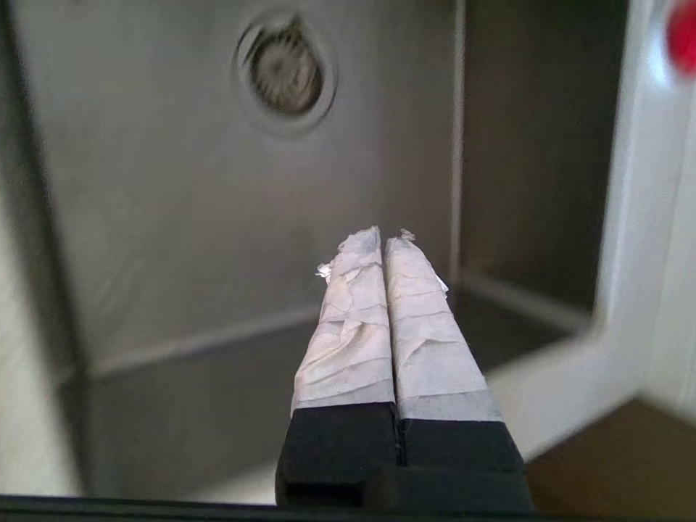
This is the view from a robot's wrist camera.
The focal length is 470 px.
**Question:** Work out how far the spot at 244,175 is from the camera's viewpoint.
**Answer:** 46.6 centimeters

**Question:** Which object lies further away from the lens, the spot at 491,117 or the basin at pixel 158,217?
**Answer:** the spot at 491,117

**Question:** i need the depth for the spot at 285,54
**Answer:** 46.9 centimeters

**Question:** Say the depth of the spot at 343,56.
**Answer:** 50.5 centimeters

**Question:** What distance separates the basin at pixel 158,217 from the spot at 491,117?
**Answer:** 38.8 centimeters

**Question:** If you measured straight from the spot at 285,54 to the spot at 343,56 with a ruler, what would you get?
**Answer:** 6.9 centimeters

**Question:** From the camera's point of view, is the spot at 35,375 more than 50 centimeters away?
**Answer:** no

